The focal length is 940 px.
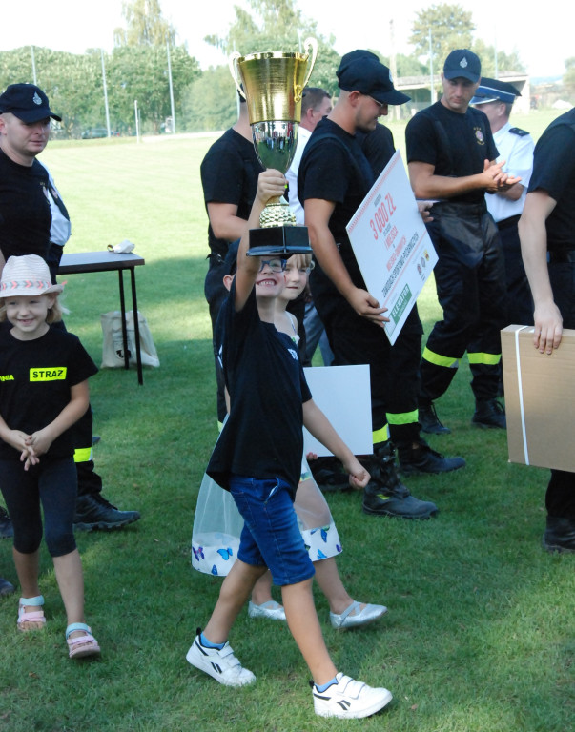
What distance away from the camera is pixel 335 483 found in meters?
5.31

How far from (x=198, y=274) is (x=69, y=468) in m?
10.9

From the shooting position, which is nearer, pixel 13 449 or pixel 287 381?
pixel 287 381

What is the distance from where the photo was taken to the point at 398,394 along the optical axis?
5.31m

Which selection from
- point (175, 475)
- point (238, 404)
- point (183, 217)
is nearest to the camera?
point (238, 404)

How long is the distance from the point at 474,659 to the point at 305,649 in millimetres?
720

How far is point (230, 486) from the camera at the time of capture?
3.12m

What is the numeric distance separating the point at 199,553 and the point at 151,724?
0.86m

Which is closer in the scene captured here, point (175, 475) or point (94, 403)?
point (175, 475)

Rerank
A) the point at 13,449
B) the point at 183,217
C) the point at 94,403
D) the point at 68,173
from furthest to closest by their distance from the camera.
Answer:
the point at 68,173
the point at 183,217
the point at 94,403
the point at 13,449

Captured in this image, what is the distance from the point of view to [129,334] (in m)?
8.67

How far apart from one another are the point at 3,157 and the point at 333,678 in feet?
9.95

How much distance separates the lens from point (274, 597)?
3992mm

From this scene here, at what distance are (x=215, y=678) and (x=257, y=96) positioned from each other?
1.98 m

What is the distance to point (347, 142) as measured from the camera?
179 inches

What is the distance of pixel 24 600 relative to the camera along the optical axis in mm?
3803

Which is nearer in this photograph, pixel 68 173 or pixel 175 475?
pixel 175 475

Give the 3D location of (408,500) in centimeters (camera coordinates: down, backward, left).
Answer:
(69, -479, -62)

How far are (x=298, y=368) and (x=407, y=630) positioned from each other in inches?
46.3

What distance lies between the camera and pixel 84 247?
19.0 metres

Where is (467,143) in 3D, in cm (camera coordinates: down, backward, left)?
(-134, -564, -108)

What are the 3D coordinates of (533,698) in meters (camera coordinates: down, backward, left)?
(1.09, -3.09, -0.81)

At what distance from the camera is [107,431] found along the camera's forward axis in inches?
263
